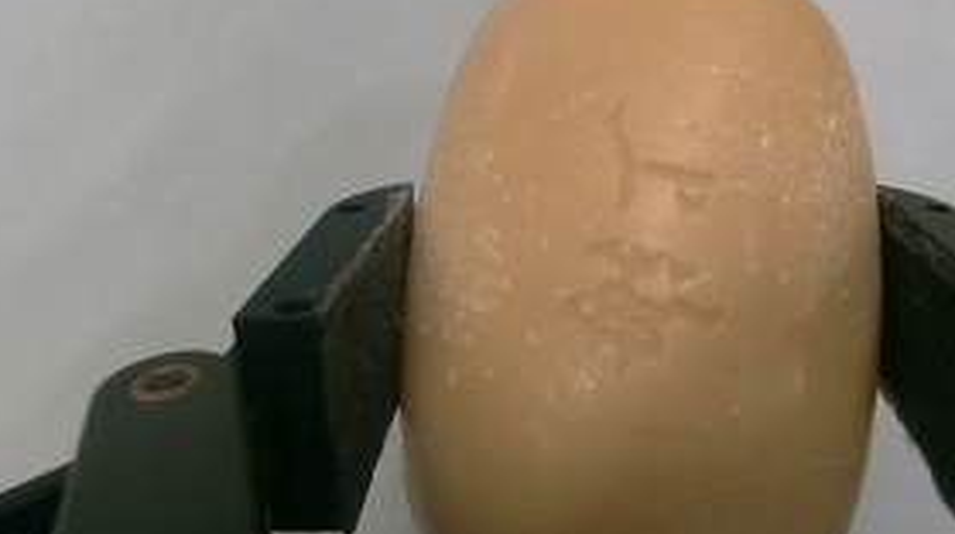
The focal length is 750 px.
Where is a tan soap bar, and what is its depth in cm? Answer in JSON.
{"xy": [645, 278], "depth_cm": 7.4}
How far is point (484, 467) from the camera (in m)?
0.076
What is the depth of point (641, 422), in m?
0.073
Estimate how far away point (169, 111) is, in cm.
15.0
